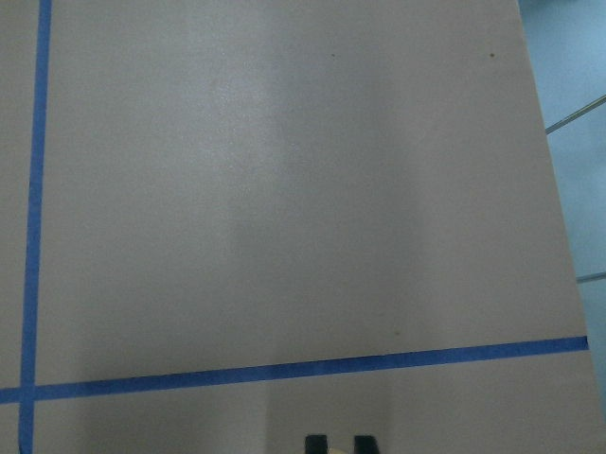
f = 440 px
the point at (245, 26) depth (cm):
36.3
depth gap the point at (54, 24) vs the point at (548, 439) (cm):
5.0
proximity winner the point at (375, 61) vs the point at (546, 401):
point at (546, 401)
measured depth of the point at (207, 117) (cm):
34.5
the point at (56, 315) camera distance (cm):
31.1
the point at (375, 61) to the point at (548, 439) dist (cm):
31.2
